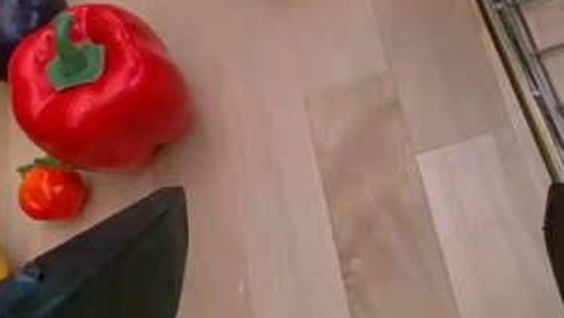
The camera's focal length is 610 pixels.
Q1. Should a centred tool travel towards or away from the right side of the frame to grab the red pepper @ x=101, y=98?
A1. away from

Q2. With columns numbered from the right edge, is the column shift that would bring the red pepper @ x=101, y=98 to the centre positive or negative?
A2. negative

Q3. Using clock directions with 12 straight ahead, is the red tomato @ x=51, y=184 nearer 3 o'clock or 9 o'clock for someone behind the camera facing the same way?
A3. 9 o'clock

